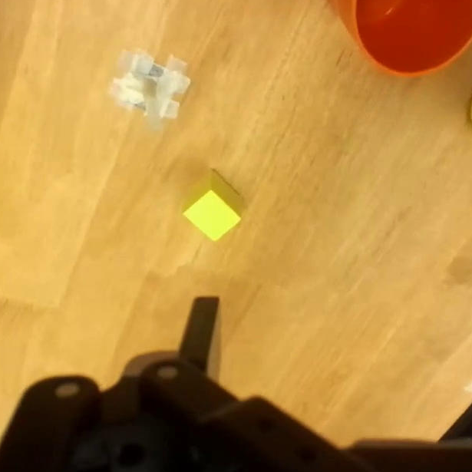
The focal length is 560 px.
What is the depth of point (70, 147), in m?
0.390
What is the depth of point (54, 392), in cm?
10.5
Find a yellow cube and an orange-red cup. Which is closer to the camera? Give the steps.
Yellow cube: pixel (215, 206), depth ≈ 40.5 cm
Orange-red cup: pixel (412, 12), depth ≈ 35.3 cm
Depths: 35.3 < 40.5
Closer to the camera: orange-red cup
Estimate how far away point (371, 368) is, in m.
0.569
